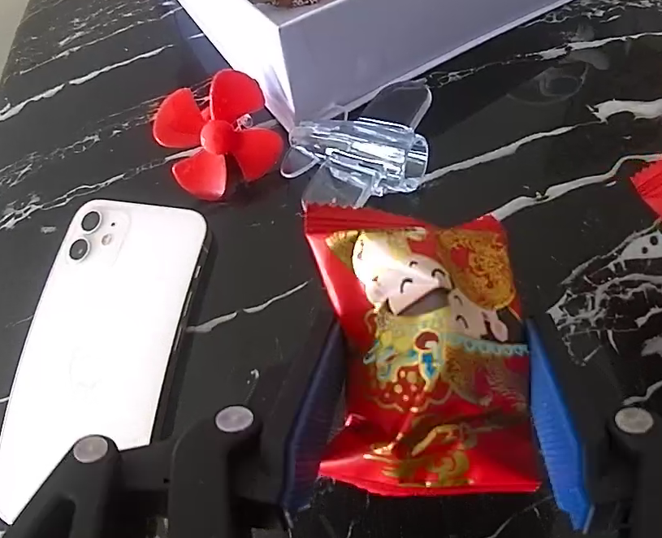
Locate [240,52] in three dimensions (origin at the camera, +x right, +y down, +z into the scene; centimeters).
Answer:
(-4.7, -10.2, 22.4)

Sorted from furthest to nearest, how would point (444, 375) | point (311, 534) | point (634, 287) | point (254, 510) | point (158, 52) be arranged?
1. point (158, 52)
2. point (634, 287)
3. point (311, 534)
4. point (444, 375)
5. point (254, 510)

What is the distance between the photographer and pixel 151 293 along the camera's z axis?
0.185 metres

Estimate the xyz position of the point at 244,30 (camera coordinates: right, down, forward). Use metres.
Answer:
(-0.042, -0.102, 0.201)

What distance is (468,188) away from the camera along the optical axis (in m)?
0.198

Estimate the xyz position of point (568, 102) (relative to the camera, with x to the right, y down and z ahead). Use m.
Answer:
(0.114, -0.080, 0.213)

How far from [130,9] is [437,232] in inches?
12.06

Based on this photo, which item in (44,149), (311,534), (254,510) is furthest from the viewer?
(44,149)

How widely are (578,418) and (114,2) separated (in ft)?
1.256

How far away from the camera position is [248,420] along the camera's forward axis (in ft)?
0.277

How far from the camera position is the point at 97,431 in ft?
0.534

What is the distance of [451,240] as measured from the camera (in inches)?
4.57

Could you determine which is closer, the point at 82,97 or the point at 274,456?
the point at 274,456

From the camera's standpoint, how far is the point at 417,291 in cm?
10.5

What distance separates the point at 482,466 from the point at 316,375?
4.4cm

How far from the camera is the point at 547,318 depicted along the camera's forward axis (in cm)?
11.0

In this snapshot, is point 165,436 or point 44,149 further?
point 44,149

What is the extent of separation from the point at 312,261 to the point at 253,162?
0.167ft

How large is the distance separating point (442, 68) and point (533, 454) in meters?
0.195

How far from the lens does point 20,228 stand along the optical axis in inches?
8.64

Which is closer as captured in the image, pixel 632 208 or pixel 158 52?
pixel 632 208

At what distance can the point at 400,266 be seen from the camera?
4.23 inches
